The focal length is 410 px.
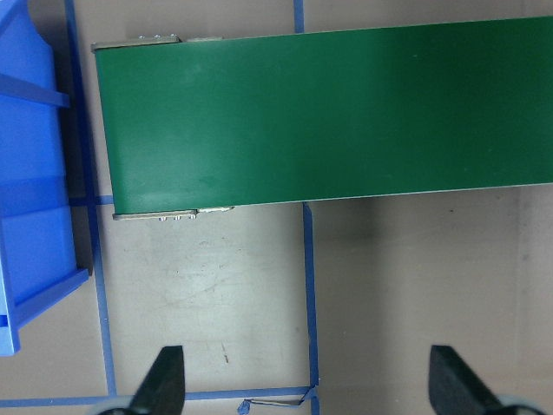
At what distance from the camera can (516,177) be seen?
0.380 m

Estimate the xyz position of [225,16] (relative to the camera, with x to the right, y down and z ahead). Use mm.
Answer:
(-53, -199, 423)

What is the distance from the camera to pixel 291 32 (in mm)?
424

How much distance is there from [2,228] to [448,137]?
1.294 ft

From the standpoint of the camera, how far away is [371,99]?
377 mm

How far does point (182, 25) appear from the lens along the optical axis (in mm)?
425

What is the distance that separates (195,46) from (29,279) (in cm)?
26.3

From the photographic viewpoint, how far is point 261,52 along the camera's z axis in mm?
374

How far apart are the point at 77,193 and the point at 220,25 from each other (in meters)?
0.240

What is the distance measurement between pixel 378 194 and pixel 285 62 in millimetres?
150

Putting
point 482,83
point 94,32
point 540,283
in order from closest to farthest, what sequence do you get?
point 482,83 < point 94,32 < point 540,283

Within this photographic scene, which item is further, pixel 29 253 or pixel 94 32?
pixel 94 32

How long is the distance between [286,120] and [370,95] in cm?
8.1

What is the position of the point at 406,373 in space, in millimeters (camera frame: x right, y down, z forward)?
(157, 201, 487)

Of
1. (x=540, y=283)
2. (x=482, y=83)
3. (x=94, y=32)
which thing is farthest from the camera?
(x=540, y=283)

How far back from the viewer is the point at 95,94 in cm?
43.9

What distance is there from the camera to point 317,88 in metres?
0.377

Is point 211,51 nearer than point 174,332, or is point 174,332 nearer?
point 211,51

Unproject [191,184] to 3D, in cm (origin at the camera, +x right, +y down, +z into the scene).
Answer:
(-8.0, -2.2, 38.5)

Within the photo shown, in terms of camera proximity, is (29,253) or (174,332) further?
(174,332)

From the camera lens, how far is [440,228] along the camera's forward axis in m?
0.458

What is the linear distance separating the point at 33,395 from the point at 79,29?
42.9cm

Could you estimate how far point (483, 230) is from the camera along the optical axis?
0.458 m
